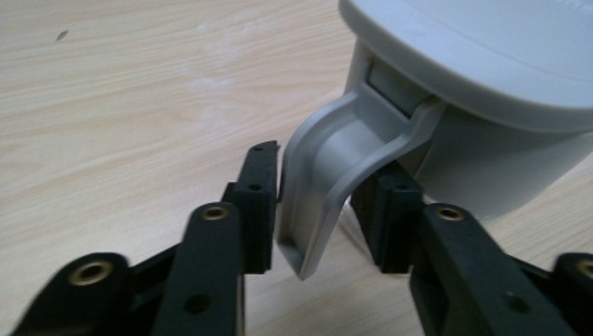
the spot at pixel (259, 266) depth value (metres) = 0.08
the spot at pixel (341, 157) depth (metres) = 0.09
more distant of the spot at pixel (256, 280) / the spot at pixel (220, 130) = spot at pixel (220, 130)
